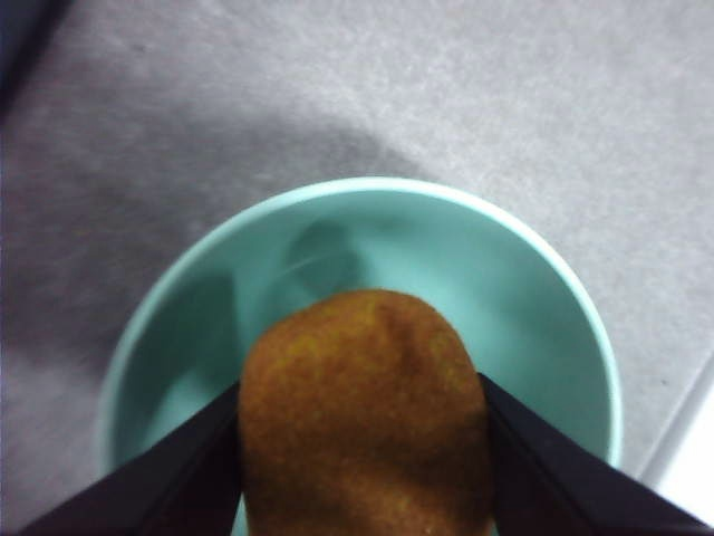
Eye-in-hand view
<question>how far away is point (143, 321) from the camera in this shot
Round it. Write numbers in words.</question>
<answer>four inches</answer>
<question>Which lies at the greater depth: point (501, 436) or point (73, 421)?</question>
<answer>point (73, 421)</answer>
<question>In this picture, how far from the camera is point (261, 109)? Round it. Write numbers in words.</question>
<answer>seven inches</answer>
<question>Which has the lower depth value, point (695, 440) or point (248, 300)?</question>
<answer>point (248, 300)</answer>
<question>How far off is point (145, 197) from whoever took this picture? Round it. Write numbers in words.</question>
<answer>six inches</answer>
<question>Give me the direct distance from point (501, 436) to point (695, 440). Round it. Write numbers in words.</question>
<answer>six inches</answer>
